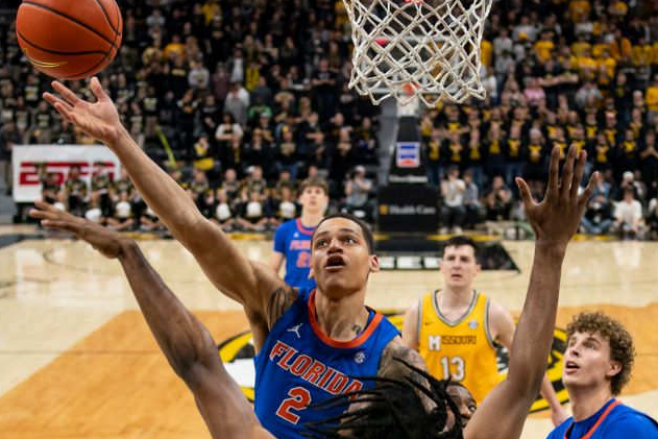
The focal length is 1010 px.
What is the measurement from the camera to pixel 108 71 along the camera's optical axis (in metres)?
19.2

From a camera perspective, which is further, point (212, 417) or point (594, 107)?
point (594, 107)

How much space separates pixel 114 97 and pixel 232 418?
55.3ft

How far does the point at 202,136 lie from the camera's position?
693 inches

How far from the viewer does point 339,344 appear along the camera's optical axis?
336 cm

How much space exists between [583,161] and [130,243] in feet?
3.33

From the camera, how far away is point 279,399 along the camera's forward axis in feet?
10.8

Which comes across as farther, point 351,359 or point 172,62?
point 172,62

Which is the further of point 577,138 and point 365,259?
point 577,138

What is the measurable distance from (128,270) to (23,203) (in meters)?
15.9

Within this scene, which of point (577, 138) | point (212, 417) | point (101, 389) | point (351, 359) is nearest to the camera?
point (212, 417)

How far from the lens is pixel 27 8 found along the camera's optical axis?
3774mm

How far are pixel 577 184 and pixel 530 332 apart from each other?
34cm

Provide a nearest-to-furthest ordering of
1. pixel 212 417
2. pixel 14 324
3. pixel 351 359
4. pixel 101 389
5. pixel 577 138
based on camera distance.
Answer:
pixel 212 417 → pixel 351 359 → pixel 101 389 → pixel 14 324 → pixel 577 138

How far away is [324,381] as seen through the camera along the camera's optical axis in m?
3.28

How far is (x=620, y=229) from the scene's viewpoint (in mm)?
15731

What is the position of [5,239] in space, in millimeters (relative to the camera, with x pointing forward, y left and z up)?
(15406, 4927, -302)

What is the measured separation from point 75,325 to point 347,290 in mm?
6773

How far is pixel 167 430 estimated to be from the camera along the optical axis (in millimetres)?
6667

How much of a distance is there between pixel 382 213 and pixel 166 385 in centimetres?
795

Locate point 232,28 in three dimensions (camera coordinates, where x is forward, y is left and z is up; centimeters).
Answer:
(1951, 186, 366)

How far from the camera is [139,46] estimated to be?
19.5 m

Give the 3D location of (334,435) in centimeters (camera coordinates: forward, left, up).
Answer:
(209, -1, -45)
